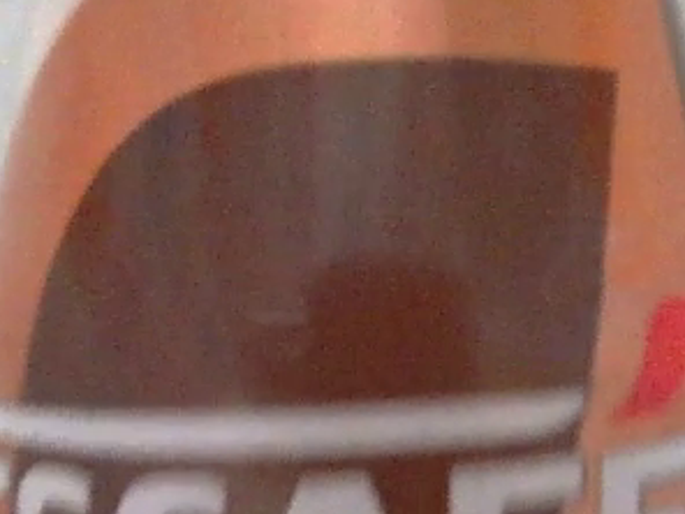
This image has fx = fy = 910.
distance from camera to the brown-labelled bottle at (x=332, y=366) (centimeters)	5.2
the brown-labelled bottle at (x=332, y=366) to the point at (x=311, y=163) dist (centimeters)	1.2
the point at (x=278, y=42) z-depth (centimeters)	5.5
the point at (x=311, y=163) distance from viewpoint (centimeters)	5.4
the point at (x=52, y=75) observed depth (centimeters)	6.3
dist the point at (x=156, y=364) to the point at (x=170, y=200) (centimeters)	1.0
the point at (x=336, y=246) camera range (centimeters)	5.3
